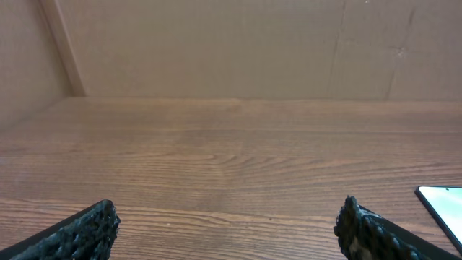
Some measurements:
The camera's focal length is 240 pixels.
Operator: tool tip to the phone, distance please
I need it in cm. Roughly is fine. Write numbers in words.
Robot: thirty-five centimetres
